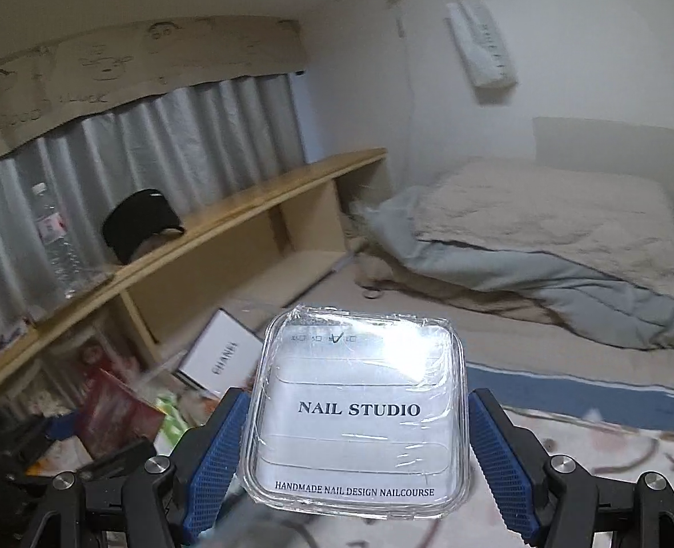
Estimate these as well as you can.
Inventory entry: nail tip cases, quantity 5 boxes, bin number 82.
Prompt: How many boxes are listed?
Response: 5 boxes

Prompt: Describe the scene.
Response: A gripper with blue pads is in a small, cluttered bedroom. There is folded bedding against a white wall, and a wooden shelf runs below a grey curtain. Assorted packages and boxes are piled at the lower left.

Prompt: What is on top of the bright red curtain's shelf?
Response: The curtain is grey, not red; a black cap and a bottle are there.

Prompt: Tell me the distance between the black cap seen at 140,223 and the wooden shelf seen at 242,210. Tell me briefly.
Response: I get 25.4 cm.

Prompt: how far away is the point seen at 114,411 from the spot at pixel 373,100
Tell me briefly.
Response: Best guess: 129.8 cm.

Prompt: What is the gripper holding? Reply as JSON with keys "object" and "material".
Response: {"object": "square case labelled NAIL STUDIO", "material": "clear plastic"}

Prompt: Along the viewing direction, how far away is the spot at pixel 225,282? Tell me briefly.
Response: It's about 109.1 cm away.

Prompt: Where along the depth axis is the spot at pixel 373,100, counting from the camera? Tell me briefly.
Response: It's roughly 121.1 cm from the lens.

